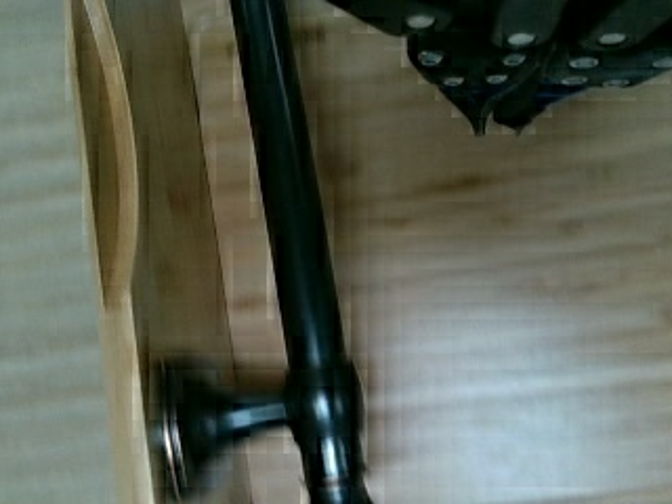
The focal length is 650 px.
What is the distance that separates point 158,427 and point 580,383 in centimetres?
17.3

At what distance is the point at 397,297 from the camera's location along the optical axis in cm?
29.4

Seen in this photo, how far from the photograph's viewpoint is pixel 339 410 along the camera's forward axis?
230 millimetres

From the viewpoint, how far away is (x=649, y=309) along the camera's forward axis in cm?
27.4

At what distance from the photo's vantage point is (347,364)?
0.238 metres

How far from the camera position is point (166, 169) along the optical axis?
0.271m

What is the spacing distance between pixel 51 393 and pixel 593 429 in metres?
0.249

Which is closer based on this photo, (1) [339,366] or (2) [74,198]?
(1) [339,366]

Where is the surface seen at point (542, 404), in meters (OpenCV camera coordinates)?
(0.089, 0.066, 0.277)

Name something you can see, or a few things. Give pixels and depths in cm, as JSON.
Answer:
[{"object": "cutting board", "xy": [563, 316], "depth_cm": 28.0}, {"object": "handle", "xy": [297, 261], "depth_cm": 24.4}]

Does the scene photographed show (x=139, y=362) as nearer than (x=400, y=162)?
Yes

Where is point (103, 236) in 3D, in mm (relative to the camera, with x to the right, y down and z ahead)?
(-79, -5, 226)

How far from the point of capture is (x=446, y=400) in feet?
0.934

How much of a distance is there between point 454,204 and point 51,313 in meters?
0.201

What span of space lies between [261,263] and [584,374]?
15.4 centimetres

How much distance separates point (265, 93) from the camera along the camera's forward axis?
25.5 centimetres

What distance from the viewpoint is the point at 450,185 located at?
29.6 centimetres
